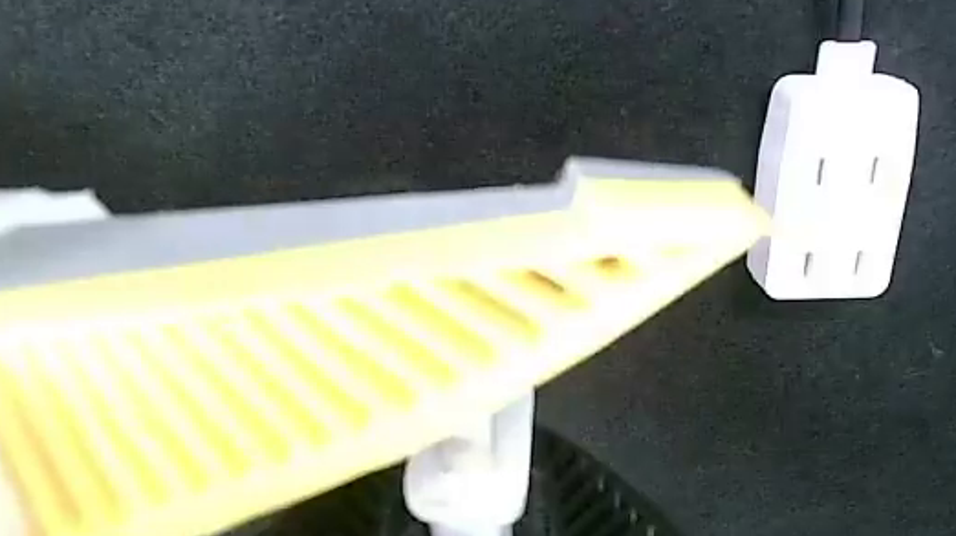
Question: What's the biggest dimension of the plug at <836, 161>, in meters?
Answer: 0.06 meters

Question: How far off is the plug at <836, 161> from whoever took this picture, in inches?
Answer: 7 inches

